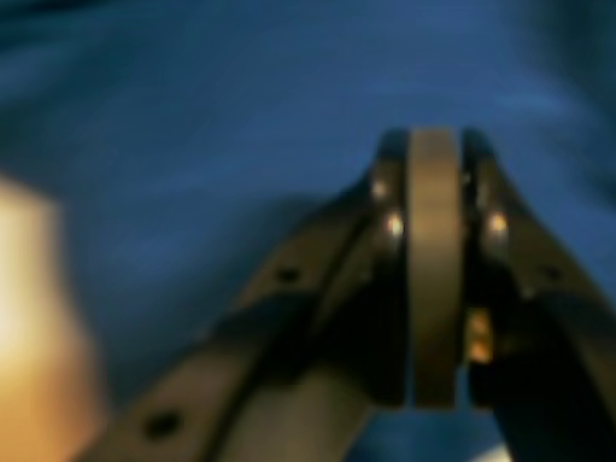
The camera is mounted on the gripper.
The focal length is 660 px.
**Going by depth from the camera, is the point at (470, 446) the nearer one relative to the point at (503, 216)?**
no

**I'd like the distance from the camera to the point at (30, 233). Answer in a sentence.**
The camera is 15.6 cm from the point at (30, 233).

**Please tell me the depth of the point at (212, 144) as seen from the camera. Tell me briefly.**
About 15.7 cm from the camera.

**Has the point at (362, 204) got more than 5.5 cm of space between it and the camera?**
yes

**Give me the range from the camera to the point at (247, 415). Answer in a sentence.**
It's roughly 6.8 cm from the lens.

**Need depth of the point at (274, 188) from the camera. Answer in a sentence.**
I'd say 15.4 cm.

